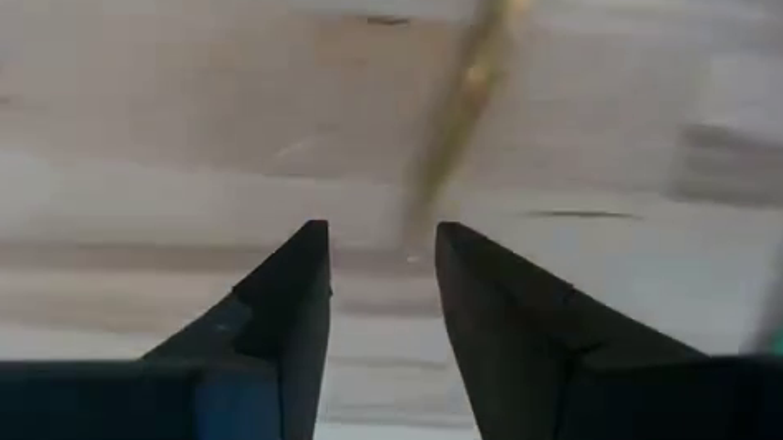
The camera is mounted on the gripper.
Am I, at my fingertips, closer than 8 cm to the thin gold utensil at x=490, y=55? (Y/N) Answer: Y
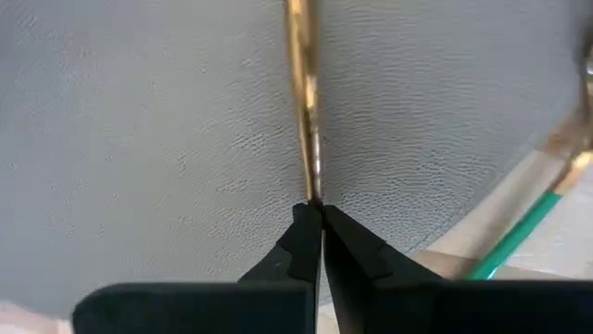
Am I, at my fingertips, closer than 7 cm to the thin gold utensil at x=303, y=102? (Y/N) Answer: Y
